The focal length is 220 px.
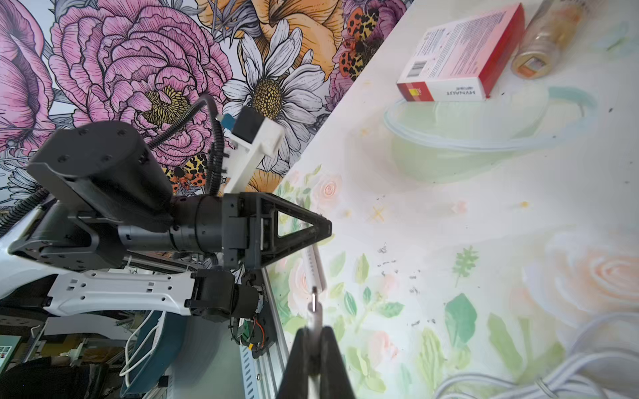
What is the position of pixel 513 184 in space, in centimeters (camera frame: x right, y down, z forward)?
(22.7, -1.6, 27.0)

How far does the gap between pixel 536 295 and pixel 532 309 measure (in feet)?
0.044

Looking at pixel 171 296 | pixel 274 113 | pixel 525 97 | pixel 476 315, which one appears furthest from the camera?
pixel 274 113

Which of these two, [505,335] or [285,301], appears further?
[285,301]

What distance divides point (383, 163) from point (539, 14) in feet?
0.789

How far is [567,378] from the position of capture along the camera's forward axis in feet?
0.622

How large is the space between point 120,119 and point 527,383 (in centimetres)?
74.5

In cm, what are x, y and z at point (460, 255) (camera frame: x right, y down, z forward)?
(17.2, 6.5, 27.7)

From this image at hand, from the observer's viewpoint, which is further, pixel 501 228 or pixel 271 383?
pixel 271 383

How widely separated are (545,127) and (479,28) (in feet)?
0.527

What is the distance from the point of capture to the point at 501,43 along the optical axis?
0.306 m

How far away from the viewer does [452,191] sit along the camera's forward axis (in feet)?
1.027

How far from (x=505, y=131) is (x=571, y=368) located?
0.792 ft

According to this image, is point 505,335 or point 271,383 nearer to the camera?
point 505,335

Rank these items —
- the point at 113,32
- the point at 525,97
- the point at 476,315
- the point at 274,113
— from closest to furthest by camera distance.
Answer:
the point at 476,315 < the point at 525,97 < the point at 113,32 < the point at 274,113

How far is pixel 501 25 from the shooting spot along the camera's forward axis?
308mm

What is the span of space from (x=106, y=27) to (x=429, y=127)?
596 mm

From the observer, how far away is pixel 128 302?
0.352 meters

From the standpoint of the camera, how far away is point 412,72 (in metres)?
0.386

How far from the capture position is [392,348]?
28.5 centimetres

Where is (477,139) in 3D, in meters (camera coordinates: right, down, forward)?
(0.217, -0.077, 0.318)

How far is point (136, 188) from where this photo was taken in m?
0.171

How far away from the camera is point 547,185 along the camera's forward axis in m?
0.249
